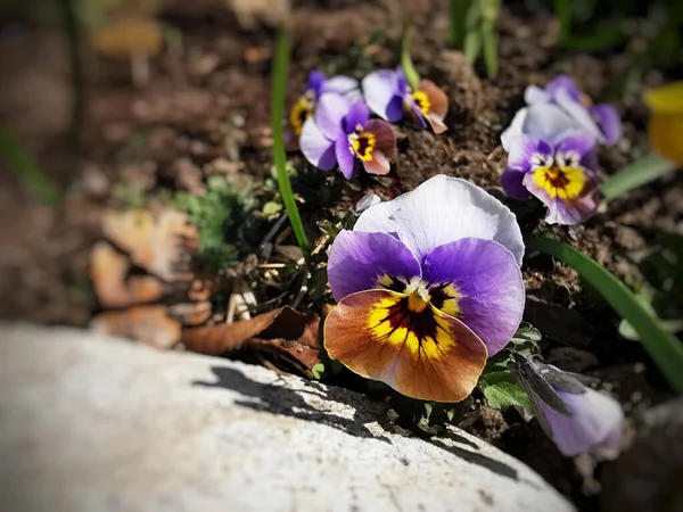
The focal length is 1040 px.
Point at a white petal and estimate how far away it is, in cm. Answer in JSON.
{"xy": [444, 217], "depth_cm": 26.1}
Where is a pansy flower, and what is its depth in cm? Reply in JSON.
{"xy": [427, 289], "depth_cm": 26.3}
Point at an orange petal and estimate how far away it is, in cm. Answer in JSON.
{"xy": [405, 346], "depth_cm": 26.0}
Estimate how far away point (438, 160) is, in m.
0.312
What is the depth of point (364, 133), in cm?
32.2
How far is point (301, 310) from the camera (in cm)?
30.9
